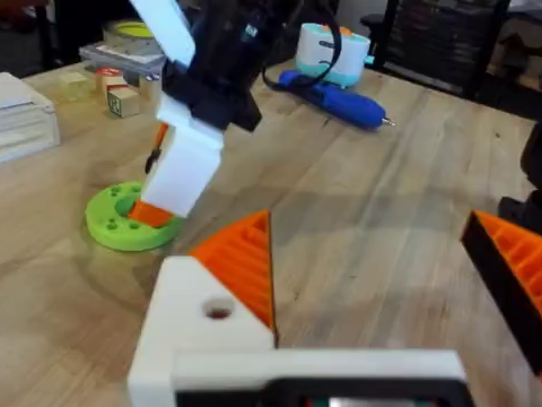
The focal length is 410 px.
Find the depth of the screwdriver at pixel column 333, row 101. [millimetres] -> roughly 680 mm
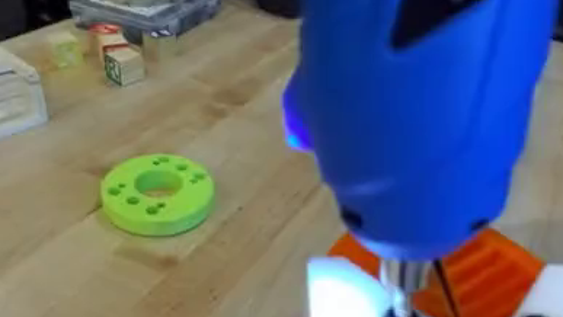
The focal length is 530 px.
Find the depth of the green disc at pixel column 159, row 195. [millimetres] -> roughly 436 mm
